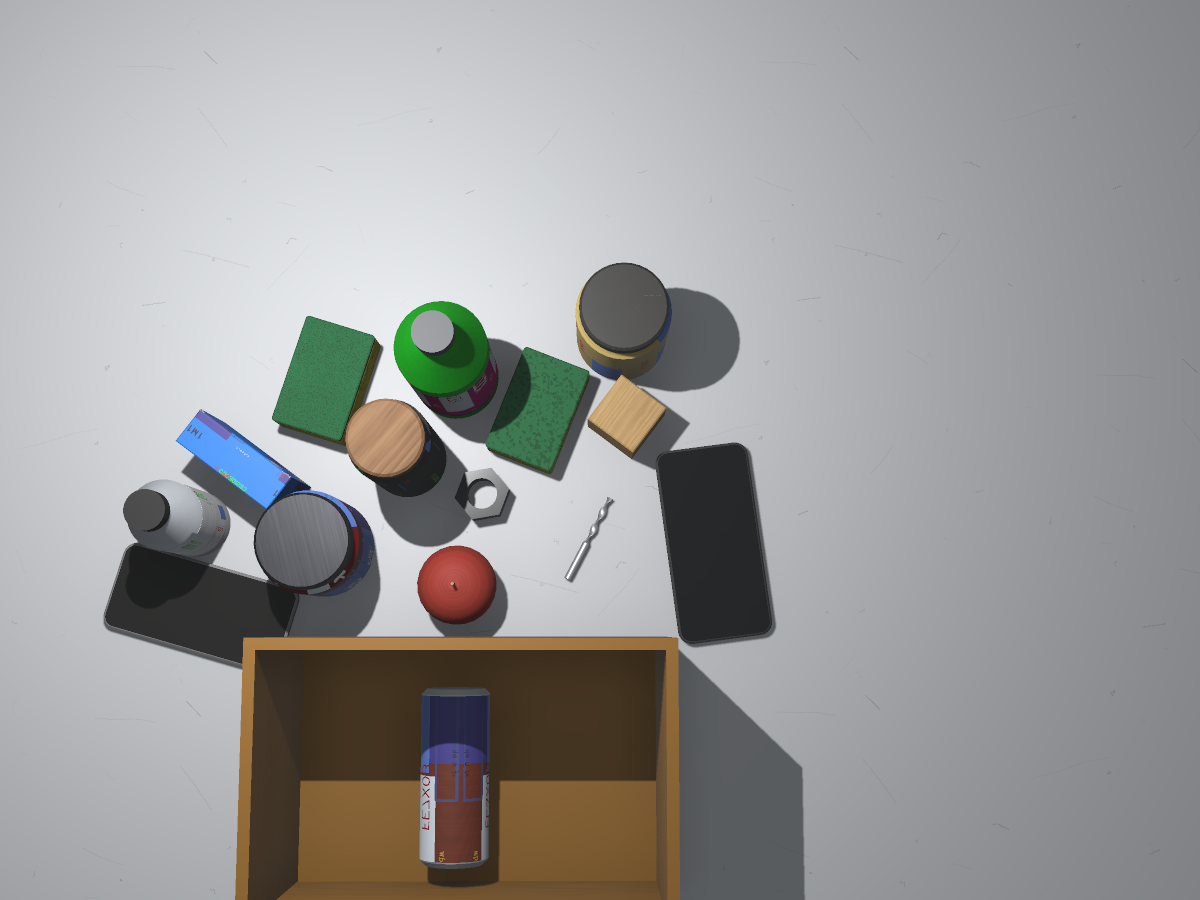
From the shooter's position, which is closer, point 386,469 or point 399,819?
point 386,469

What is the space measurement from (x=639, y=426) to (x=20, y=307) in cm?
52.5

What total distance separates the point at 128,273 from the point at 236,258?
3.56 inches

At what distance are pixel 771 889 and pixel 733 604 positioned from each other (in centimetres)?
22.6

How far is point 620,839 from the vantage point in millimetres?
1127

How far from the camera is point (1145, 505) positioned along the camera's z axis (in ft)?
3.825

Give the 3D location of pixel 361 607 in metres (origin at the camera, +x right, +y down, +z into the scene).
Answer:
(-0.193, 0.128, 1.152)

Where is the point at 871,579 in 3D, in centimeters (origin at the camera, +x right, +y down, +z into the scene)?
(22.1, 10.5, 115.7)

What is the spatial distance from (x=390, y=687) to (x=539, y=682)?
12.0 cm

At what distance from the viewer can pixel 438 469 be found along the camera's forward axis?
1.125 meters

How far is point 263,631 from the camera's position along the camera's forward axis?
3.743 ft

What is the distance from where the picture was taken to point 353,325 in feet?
3.874

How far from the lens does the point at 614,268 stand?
106.8cm

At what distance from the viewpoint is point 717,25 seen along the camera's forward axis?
121.5 cm

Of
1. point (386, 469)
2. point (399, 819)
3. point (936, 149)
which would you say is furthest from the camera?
point (936, 149)

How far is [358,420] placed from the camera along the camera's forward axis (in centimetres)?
103.0

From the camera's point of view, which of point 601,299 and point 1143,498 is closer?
point 601,299
